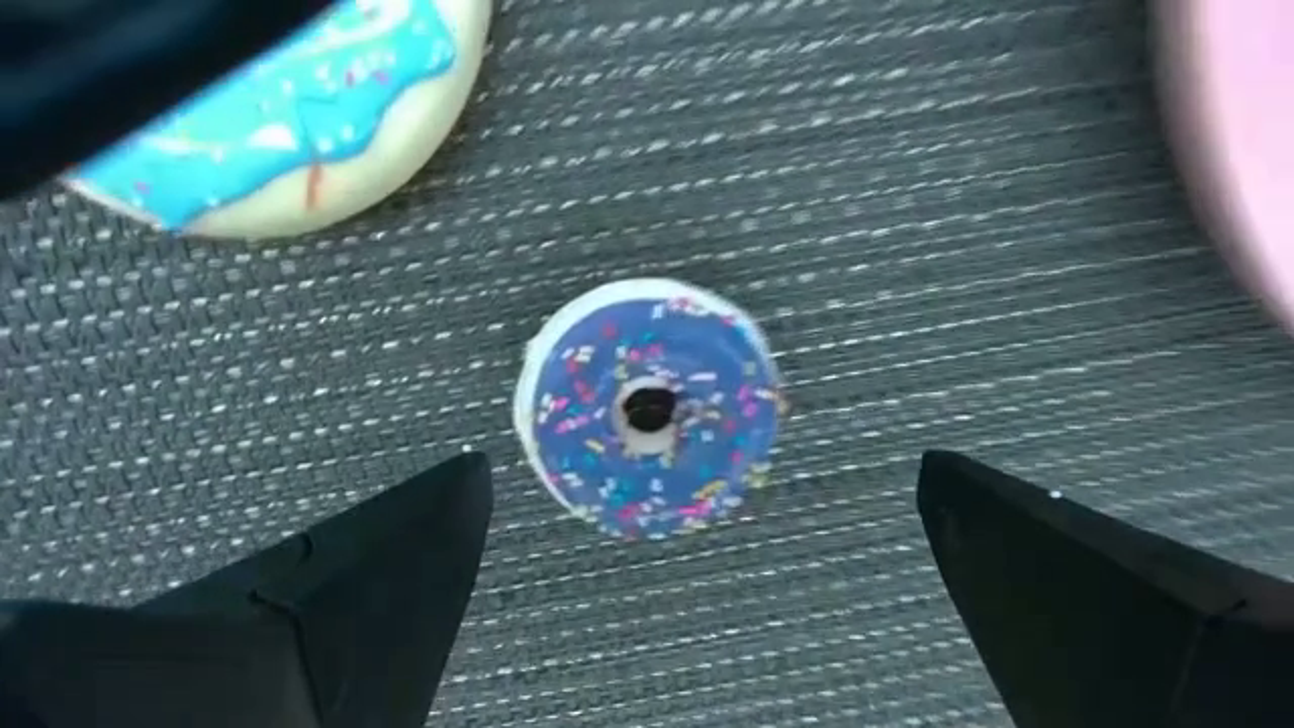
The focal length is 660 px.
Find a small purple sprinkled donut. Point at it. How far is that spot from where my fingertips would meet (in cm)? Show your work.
Where the fingertips would meet: pixel (713, 485), depth ≈ 11.0 cm
Small purple sprinkled donut: pixel (648, 411), depth ≈ 12.0 cm
Ahead = object depth - fingertip depth = 12.0 - 11.0 = 1.0 cm
Right of the fingertips ≈ -1.1 cm
Down from the fingertips ≈ -1.2 cm
Straight-line distance = √(ahead² + right² + down²) = √(1.0² + (-1.1)² + (-1.2)²) = 1.9 cm
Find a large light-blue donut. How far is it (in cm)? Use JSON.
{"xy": [286, 102], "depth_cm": 9.0}
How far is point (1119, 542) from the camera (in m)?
0.071
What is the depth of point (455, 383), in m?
0.132
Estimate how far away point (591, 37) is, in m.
0.116
